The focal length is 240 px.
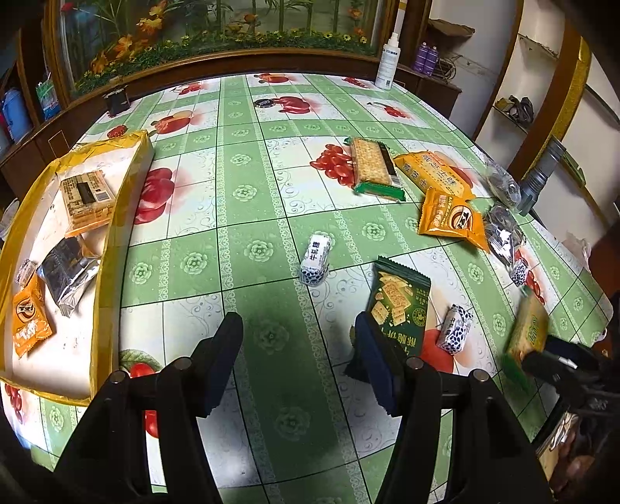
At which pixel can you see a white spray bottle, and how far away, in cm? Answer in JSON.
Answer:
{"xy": [388, 62], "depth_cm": 42.8}

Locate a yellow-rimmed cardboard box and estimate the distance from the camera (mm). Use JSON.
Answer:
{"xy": [115, 216], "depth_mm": 147}

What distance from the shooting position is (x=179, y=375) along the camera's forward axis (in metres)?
0.07

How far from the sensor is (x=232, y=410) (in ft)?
0.39

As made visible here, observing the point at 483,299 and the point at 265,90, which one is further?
the point at 265,90

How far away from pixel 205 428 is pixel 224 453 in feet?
0.07

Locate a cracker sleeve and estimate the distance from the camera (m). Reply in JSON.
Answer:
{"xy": [372, 163], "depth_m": 0.230}

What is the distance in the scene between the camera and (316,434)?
113mm

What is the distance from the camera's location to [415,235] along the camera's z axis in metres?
0.20

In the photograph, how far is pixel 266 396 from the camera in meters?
0.12

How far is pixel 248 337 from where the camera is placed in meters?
0.14

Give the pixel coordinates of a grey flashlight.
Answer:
(539, 179)

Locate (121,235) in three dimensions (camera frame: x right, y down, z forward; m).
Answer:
(-0.146, -0.015, 0.158)

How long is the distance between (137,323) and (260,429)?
11.2 cm

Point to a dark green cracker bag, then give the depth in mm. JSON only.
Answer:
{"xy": [398, 306], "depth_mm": 155}

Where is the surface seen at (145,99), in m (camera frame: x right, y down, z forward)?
(-0.364, -0.369, 0.392)

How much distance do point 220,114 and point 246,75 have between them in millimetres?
241

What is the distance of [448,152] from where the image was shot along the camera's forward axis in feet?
1.07

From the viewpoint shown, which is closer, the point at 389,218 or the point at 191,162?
the point at 389,218

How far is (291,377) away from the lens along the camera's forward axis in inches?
5.25

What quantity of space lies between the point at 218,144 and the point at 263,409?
28.3 cm

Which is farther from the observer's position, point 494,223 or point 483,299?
point 494,223
